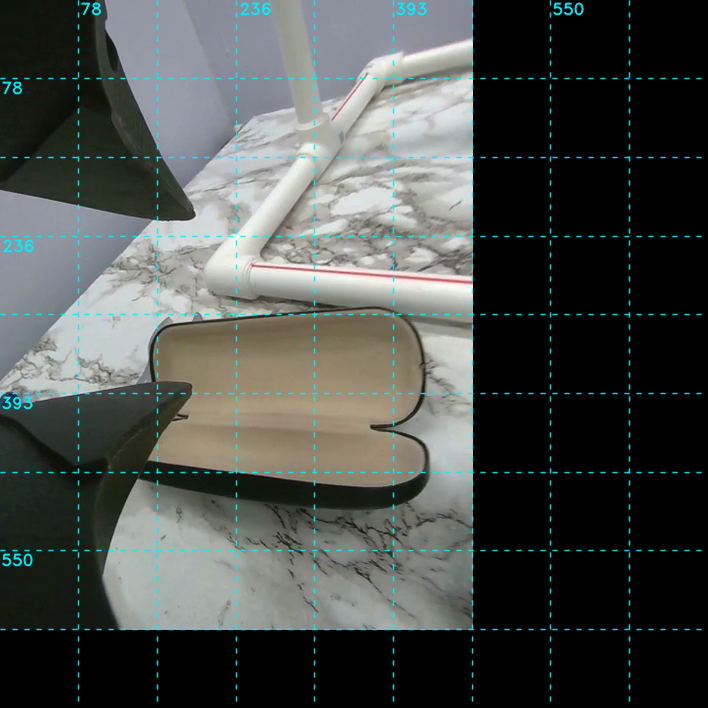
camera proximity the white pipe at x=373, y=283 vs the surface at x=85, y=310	the white pipe at x=373, y=283
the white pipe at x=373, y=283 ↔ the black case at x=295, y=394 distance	8.1 cm
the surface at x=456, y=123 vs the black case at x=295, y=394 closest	the black case at x=295, y=394
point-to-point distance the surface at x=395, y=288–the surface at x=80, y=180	18.1 cm
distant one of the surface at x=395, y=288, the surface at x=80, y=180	the surface at x=395, y=288
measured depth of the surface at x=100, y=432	8.4 cm
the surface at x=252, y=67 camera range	57.9 cm
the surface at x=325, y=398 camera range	21.3 cm
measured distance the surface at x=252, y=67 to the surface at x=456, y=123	34.2 cm
